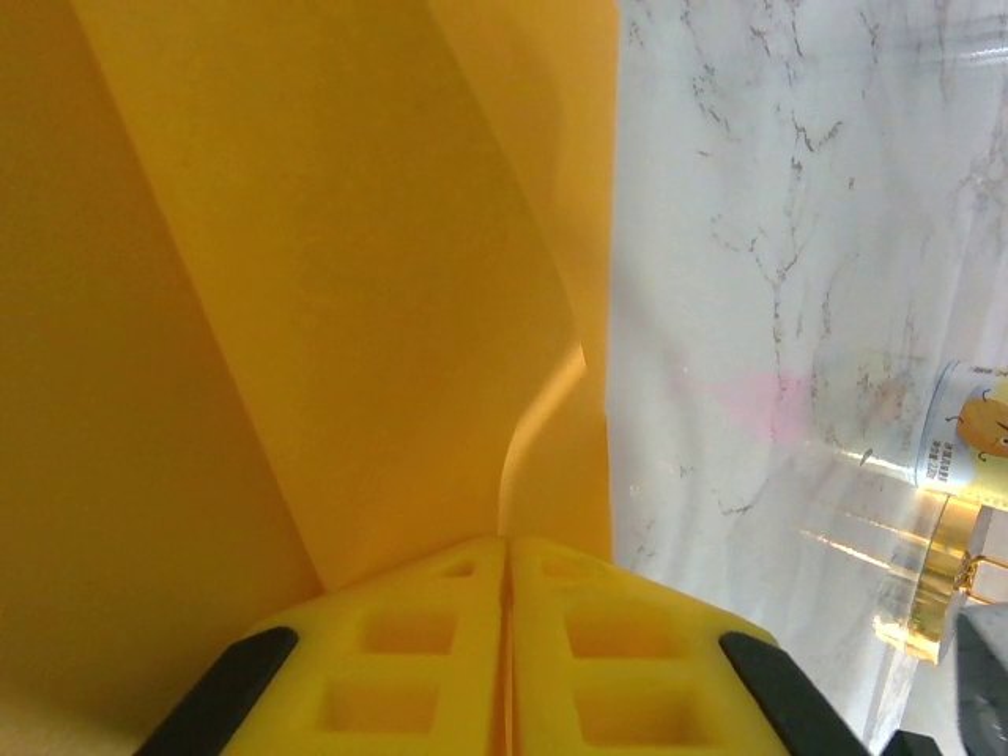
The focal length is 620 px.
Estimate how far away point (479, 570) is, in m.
0.077
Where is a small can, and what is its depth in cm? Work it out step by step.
Position in the image: (964, 440)
Edge pixels: (961, 363), (961, 496)
Size in the image = 496 − 363 = 133 px
Physical size ≈ 7.2 cm
Distance = focal length × physical size ÷ size in the image = 620 × 7.2 ÷ 133 = 33.6 cm
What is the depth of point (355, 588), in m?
0.073
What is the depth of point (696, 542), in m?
0.148
